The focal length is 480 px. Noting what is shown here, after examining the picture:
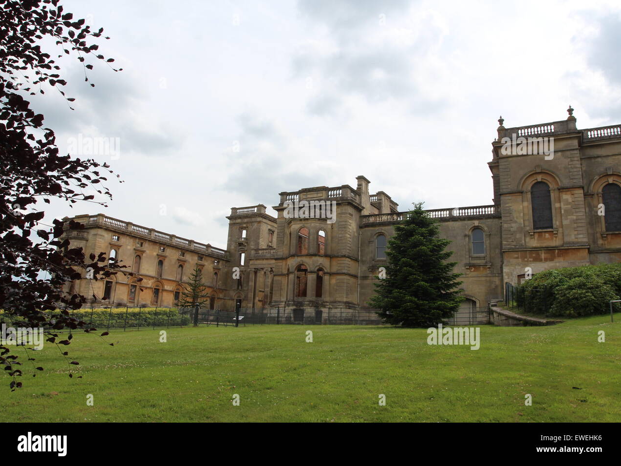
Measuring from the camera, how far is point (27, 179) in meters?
5.03

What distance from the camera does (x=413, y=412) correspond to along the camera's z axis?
28.4 ft

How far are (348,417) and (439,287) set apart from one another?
61.2ft

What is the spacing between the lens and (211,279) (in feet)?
192

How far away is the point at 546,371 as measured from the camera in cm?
1112

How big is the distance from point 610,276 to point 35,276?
84.0ft

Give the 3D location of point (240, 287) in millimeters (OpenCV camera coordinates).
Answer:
(-8776, 6839, 60142)

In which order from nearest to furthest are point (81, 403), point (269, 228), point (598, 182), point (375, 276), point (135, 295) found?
point (81, 403) → point (375, 276) → point (598, 182) → point (135, 295) → point (269, 228)

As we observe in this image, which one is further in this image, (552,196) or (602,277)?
(552,196)

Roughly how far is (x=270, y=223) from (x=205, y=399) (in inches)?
2087

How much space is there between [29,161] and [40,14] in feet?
5.86

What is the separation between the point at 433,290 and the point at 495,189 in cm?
2138

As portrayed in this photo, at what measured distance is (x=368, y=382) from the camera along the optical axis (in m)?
10.8

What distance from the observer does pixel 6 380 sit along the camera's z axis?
1207 cm

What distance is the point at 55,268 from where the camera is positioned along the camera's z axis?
492cm

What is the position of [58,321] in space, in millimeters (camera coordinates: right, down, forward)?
(-2544, 896, 4812)

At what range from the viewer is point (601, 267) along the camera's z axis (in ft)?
82.5

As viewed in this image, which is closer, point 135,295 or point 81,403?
point 81,403

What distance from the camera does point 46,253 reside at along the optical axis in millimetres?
4863

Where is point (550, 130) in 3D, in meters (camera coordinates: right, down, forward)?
(17.54, -7.51, 35.00)

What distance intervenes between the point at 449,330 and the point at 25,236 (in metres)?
18.4

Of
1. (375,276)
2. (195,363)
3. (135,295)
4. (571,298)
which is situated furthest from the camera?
(135,295)

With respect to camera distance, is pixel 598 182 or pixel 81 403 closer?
pixel 81 403
